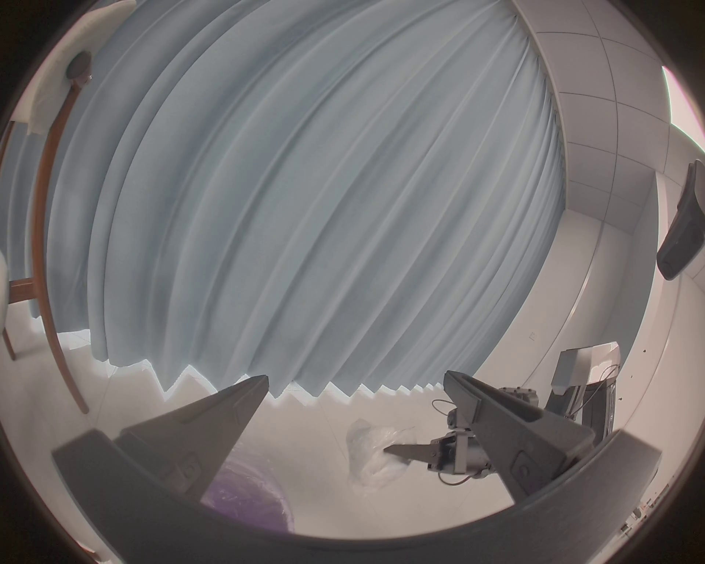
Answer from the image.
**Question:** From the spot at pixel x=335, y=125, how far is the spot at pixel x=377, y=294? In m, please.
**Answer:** 0.506 m or so.

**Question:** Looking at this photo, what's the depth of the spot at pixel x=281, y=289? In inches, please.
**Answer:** It's 20.8 in away.

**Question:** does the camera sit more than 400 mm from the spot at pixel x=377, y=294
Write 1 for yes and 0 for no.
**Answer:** 1

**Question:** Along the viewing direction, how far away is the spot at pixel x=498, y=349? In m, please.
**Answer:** Depth: 1.759 m.

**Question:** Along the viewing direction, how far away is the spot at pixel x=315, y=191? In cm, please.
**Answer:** It's 39.5 cm away.

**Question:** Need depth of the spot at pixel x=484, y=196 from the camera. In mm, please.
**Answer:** I'd say 651 mm.

